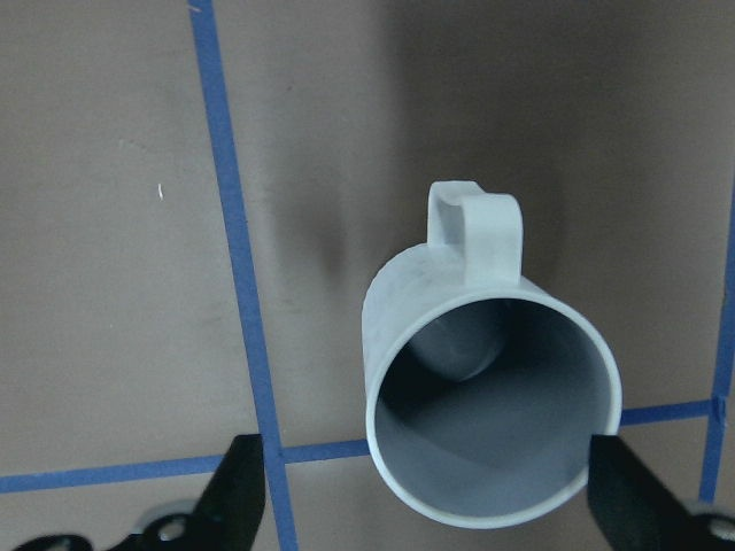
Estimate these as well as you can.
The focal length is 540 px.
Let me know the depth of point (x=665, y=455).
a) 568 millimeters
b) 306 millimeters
b

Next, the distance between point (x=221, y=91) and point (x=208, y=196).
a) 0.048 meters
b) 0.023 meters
a

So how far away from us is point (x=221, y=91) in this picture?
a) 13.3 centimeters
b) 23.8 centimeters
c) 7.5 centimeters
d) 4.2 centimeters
b

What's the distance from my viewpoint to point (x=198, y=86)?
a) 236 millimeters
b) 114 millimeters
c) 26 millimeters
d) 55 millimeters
a

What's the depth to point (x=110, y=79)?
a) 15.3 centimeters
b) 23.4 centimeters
b

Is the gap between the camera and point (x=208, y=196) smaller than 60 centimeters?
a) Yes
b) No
a

